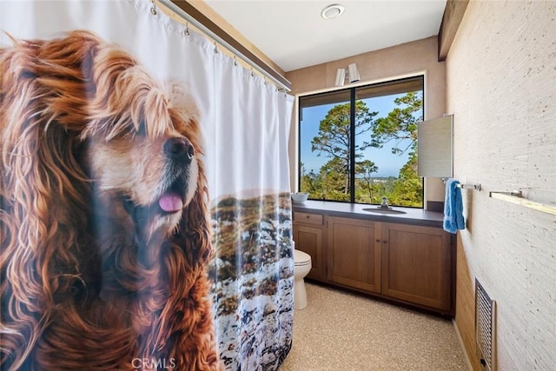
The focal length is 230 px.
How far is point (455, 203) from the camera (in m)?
1.501
